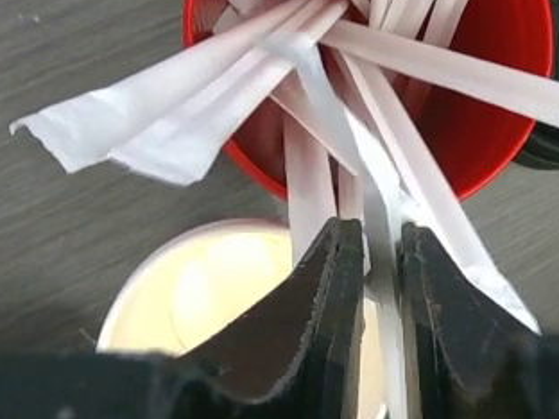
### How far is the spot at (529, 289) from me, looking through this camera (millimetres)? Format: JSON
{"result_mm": 354}

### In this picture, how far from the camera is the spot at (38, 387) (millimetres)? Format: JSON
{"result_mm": 37}

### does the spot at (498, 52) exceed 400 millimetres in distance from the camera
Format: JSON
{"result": false}

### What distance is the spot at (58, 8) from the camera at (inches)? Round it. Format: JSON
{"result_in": 13}

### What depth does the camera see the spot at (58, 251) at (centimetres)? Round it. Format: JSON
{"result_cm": 34}

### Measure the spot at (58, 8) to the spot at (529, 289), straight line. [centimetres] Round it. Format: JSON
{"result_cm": 26}

